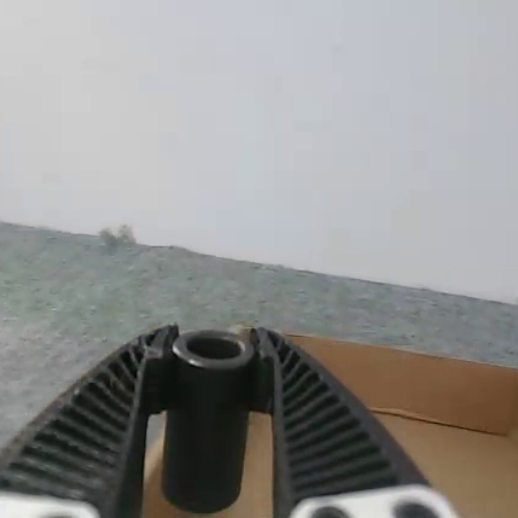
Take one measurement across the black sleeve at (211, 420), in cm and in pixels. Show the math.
Physical size ≈ 1.7 cm
Opposite edges: (166, 418), (247, 422)
Size in the image = √((247 − 166)² + (422 − 418)²) = 81 px
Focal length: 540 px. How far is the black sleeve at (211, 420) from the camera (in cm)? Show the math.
Distance from the camera = focal length × physical size ÷ size in the image = 540 × 1.7 ÷ 81 = 11.3 cm
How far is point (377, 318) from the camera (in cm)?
37.9
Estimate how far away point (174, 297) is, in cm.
41.5
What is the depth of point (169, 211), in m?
0.503
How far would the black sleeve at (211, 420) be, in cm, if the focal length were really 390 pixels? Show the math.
Distance from the camera = focal length × physical size ÷ size in the image = 390 × 1.7 ÷ 81 = 8.2 cm
